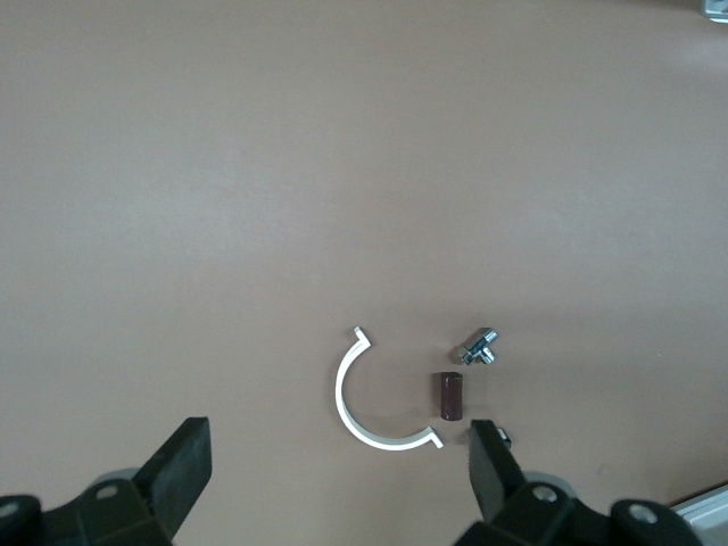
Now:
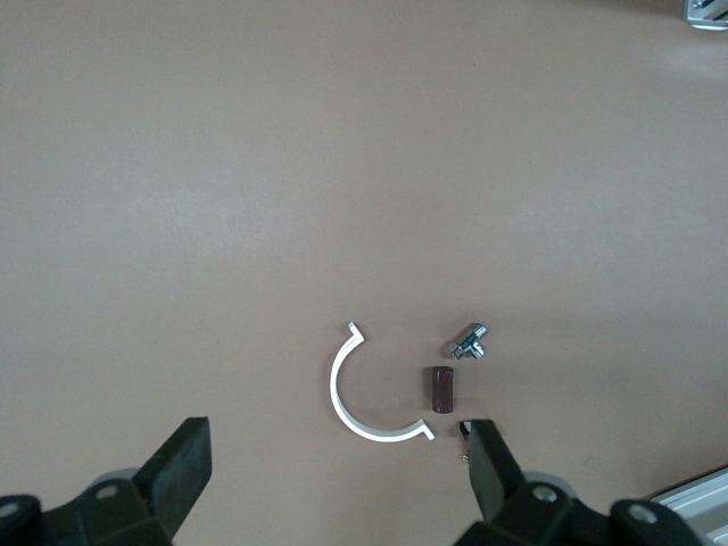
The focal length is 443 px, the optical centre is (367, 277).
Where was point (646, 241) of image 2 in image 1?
[661, 243]
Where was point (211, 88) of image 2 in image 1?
[212, 85]
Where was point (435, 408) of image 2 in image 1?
[443, 416]
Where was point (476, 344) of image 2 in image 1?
[485, 349]
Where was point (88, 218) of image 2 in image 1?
[86, 220]
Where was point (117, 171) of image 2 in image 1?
[116, 171]
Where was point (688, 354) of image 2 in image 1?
[705, 359]
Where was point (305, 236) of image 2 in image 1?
[309, 238]
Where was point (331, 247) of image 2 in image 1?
[336, 249]
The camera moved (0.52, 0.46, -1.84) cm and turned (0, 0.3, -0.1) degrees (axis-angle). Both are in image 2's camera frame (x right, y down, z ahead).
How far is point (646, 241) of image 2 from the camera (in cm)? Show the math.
Match in image 1: (661, 243)
Lens distortion: small
Corrected for the turn = (661, 243) rotated by (0, -0.3, 0.1) degrees = (658, 244)
Disparity in x = 658 − 646 = 12 px
Pixels from centre = 658 − 367 = 291 px
Depth = (focal length × move right − pixels from centre × move ahead) ÷ disparity = (443 × 0.52 − 291 × (-1.84)) ÷ 12 = (230.36 − (-535.44)) ÷ 12 = 765.8 ÷ 12 = 63.8 cm
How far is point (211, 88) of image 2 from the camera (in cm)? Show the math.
Match in image 1: (212, 85)
Lens distortion: small
Corrected for the turn = (212, 85) rotated by (0, -0.3, 0.1) degrees = (210, 84)
Disparity in y = 84 − 88 = -4 px, too small to triangulate
Estimated depth ≈ 59.9 cm
